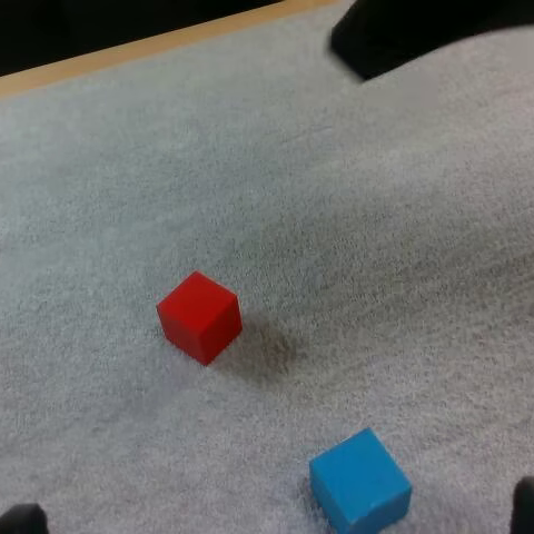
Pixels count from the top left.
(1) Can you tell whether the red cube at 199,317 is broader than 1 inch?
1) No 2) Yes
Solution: 2
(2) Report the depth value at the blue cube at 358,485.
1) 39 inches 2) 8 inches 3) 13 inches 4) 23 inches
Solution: 3
